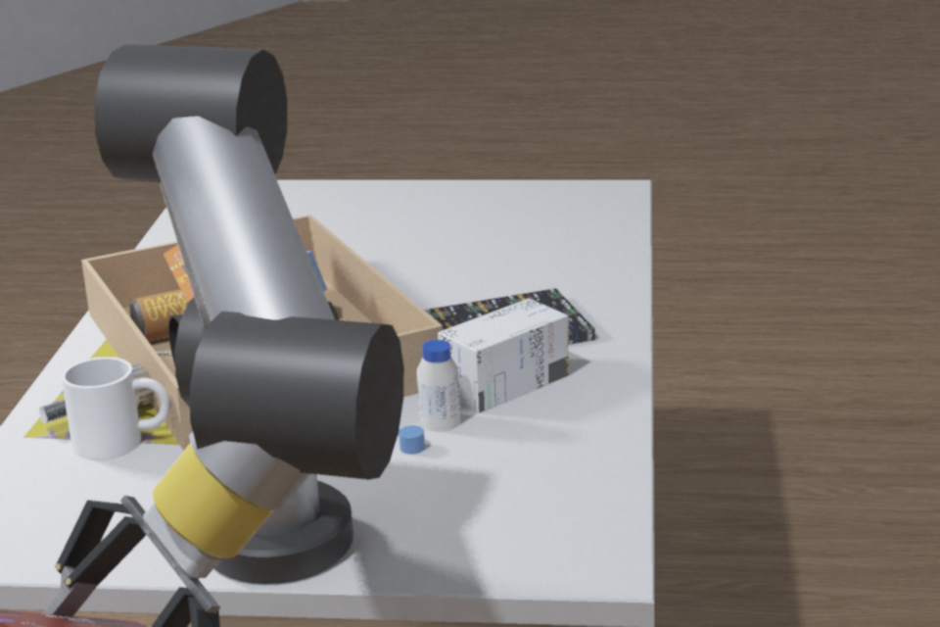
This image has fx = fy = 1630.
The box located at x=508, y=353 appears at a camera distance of 6 feet.
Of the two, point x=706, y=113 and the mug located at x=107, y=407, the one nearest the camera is the mug located at x=107, y=407.
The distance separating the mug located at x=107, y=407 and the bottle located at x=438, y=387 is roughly 1 foot.
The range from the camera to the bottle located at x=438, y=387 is 6 feet.
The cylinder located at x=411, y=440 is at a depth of 5 feet.
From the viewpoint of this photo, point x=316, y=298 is 4 feet away.
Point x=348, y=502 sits 5 feet from the camera.
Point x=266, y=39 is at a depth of 19 feet.
